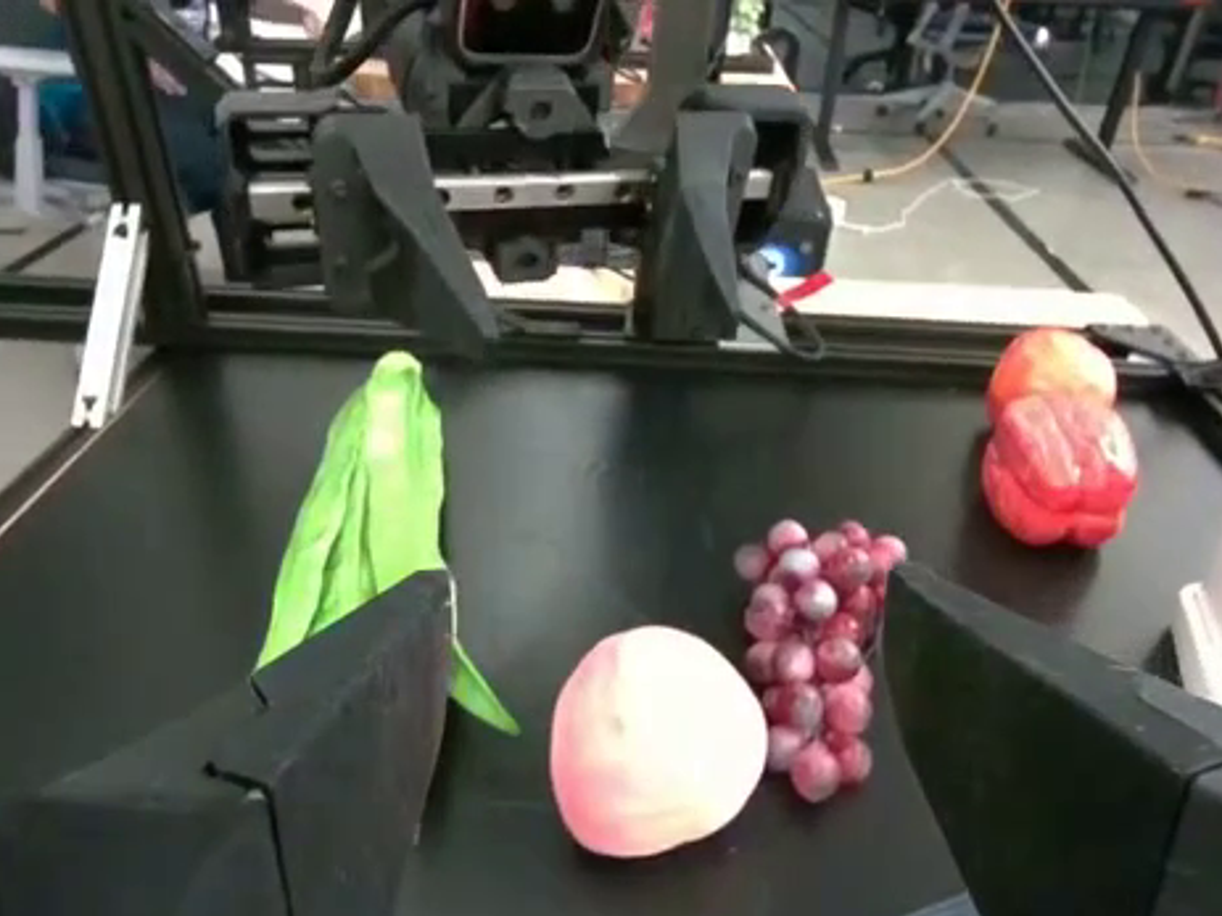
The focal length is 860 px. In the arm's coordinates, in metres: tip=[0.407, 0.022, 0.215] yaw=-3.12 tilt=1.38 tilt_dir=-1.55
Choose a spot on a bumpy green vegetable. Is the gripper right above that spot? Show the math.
Bumpy green vegetable: at (365, 526)
Spot straight below the gripper: below the picture
Error right in the picture ≈ -0.117 m
Error up in the picture ≈ 0.238 m
Picture right, in the arm's axes = (cos(yaw), sin(yaw)) = (cos(-3.12), sin(-3.12)) = (-1.000, -0.022)
Picture up, in the arm's axes = (-sin(yaw), cos(yaw)) = (0.022, -1.000)
Move = error right × picture right + error up × picture up = -0.117 × (-1.000, -0.022) + 0.238 × (0.022, -1.000) = (0.122, -0.235) m
Goal = tip + move = (0.407, 0.022) + (0.122, -0.235) = (0.529, -0.213) m
Distance to move = √(0.122² + (-0.235)²) = 0.265 m
Lined up (within 0.02 m)? 0.265 ≥ 0.02, so no
